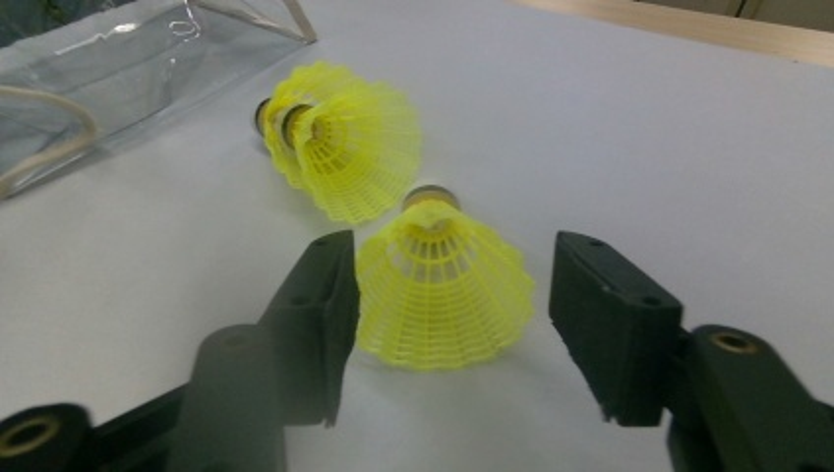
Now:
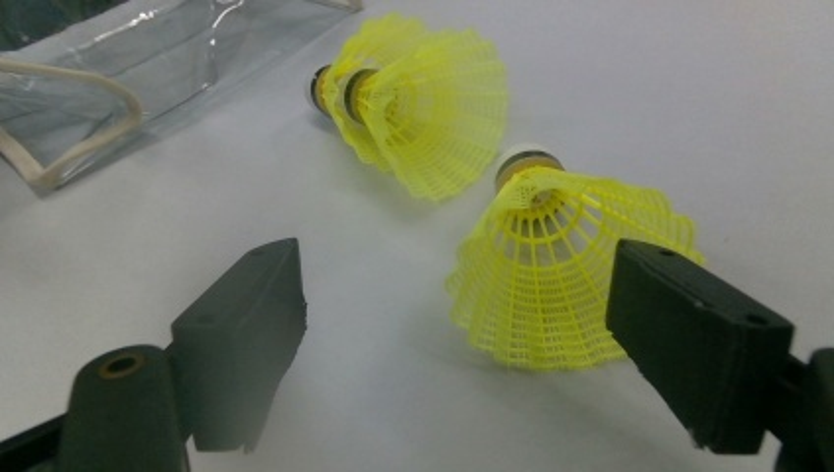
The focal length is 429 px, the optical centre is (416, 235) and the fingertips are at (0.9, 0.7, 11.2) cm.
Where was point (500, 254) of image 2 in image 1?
[397, 271]
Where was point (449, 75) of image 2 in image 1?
[373, 114]
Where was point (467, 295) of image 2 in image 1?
[361, 306]
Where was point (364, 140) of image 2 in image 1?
[297, 167]
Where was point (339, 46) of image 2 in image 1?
[279, 81]
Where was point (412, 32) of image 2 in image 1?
[342, 75]
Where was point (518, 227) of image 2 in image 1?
[417, 249]
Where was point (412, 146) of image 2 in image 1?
[339, 174]
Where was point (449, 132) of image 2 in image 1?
[373, 163]
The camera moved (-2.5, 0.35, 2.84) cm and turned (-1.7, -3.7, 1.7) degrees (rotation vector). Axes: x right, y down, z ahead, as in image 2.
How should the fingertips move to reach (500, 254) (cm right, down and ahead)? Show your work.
Match in image 1: (397, 271)
Lens distortion: small
With the camera's turn undone = (397, 271) rotated by (1.7, 3.7, -1.7) degrees = (426, 258)
Parallax in x = 426 - 500 = -74 px
Pixels from centre = 426 - 416 = 10 px
Depth = (focal length * move right - pixels from centre * move ahead) / parallax = (429 * (-2.5) - 10 * 2.84) / (-74) = (-1072.5 - 28.4) / (-74) = -1100.9 / (-74) = 14.9 cm
Right of the camera = (x - centre x) * depth / focal length = (500 - 416) * 14.9 / 429 = 2.9 cm
Down from the camera = (y - centre y) * depth / focal length = (254 - 235) * 14.9 / 429 = 0.7 cm
From the fingertips = (right, down, depth) - fingertips = (2.9, 0.7, 14.9) - (0.9, 0.7, 11.2) = (2.0, 0.0, 3.7) cm
Would closing now pinch that exact spot? no
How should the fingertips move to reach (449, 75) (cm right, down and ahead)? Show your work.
Match in image 1: (373, 114)
Lens distortion: small
With the camera's turn undone = (373, 114) rotated by (1.7, 3.7, -1.7) degrees = (397, 102)
Parallax in x = 397 - 449 = -52 px
Pixels from centre = 397 - 416 = -19 px
Depth = (focal length * move right - pixels from centre * move ahead) / parallax = (429 * (-2.5) - (-19) * 2.84) / (-52) = (-1072.5 - (-53.96)) / (-52) = -1018.54 / (-52) = 19.6 cm
Right of the camera = (x - centre x) * depth / focal length = (449 - 416) * 19.6 / 429 = 1.5 cm
Down from the camera = (y - centre y) * depth / focal length = (75 - 235) * 19.6 / 429 = -7.3 cm
From the fingertips = (right, down, depth) - fingertips = (1.5, -7.3, 19.6) - (0.9, 0.7, 11.2) = (0.6, -8.0, 8.4) cm
Would closing now pinch that exact spot? no
